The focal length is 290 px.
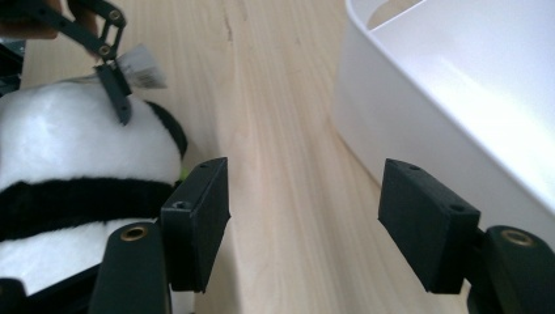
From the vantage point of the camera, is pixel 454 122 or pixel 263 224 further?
pixel 263 224

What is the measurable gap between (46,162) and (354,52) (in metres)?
0.21

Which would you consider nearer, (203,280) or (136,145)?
(203,280)

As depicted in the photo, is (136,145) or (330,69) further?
(330,69)

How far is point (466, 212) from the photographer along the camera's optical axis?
0.07m

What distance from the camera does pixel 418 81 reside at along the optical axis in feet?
0.49

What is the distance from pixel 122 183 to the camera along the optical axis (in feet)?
0.62

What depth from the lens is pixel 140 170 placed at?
199 millimetres

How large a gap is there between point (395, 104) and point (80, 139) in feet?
0.66

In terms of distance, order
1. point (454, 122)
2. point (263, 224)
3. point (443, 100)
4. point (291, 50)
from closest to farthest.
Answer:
point (454, 122)
point (263, 224)
point (443, 100)
point (291, 50)

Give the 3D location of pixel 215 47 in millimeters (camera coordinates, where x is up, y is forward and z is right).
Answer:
(137, 354, -78)

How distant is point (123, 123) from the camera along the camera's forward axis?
197mm

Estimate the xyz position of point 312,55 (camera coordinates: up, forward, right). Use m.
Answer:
(0.122, 0.342, 0.042)

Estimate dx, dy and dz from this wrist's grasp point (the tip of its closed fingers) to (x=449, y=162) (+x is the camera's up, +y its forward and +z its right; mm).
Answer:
(3, 53, 92)

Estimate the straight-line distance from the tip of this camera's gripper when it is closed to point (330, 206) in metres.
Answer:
0.17

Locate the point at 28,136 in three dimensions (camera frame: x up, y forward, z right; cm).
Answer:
(1.3, 17.5, -15.4)

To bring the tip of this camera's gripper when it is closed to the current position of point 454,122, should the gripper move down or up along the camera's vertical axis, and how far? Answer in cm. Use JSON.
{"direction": "up", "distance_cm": 2.4}

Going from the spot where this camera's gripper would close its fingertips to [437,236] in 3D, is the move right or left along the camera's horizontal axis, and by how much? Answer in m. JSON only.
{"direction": "right", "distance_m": 0.031}

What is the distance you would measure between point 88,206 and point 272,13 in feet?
1.03

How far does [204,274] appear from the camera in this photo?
0.237 ft

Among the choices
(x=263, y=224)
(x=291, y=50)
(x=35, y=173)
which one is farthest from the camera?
(x=291, y=50)

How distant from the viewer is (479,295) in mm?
64

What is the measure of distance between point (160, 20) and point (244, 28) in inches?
4.54

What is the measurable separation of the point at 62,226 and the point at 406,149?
0.23 metres

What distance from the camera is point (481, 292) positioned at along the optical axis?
0.209ft

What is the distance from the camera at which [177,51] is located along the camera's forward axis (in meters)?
0.35

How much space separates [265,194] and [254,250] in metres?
0.05
